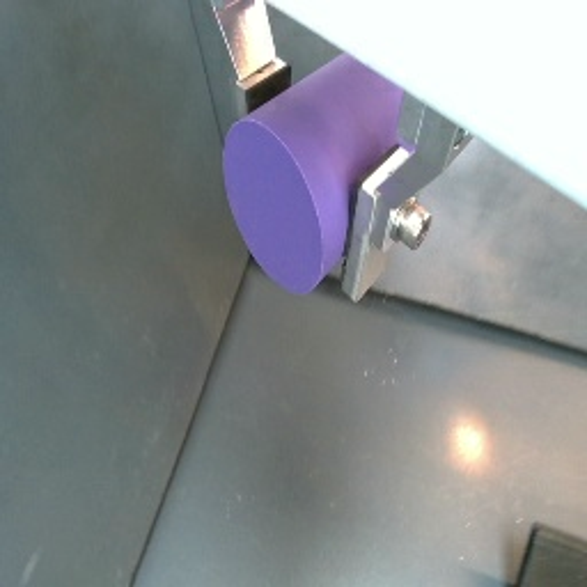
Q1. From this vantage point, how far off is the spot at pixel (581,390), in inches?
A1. roughly 10.4 inches

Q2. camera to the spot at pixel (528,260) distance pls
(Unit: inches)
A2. roughly 10.7 inches

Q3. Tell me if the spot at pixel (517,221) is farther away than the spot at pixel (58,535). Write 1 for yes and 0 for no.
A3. 1

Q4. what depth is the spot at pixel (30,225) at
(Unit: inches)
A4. roughly 7.3 inches

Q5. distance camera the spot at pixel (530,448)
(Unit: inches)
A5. roughly 9.6 inches

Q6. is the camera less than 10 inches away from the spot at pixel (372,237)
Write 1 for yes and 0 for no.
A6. 1

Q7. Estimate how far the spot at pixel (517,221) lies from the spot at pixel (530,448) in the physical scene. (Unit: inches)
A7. roughly 4.9 inches

